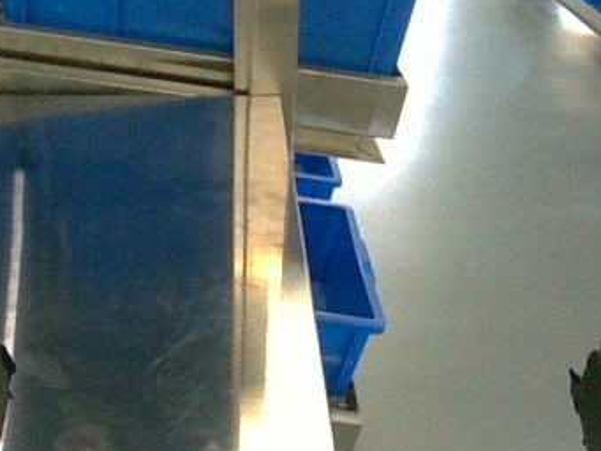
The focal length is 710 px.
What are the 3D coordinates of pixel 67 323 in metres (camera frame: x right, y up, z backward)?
(-0.142, -0.060, -0.417)

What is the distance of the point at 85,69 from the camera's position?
74.9 centimetres

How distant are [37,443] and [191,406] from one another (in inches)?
3.12

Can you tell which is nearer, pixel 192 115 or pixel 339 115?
pixel 192 115

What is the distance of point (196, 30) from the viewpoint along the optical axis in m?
0.774

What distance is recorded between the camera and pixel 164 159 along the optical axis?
1.999ft

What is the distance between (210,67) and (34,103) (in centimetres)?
19.3

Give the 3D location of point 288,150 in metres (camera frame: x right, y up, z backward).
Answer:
(-0.013, 0.067, -0.631)

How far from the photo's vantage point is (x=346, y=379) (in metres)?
1.116

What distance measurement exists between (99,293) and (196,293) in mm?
62

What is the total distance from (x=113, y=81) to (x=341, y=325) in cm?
51.5

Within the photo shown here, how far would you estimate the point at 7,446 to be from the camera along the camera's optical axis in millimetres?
336

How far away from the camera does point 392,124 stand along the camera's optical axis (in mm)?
820

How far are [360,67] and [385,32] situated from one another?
0.048 meters

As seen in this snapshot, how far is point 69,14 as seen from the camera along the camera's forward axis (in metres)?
0.756

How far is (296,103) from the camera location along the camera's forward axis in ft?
2.639

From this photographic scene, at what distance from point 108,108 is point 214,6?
0.171m

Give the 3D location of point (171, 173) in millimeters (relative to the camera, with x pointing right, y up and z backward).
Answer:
(-110, 44, -589)

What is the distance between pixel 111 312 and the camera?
42.9 centimetres
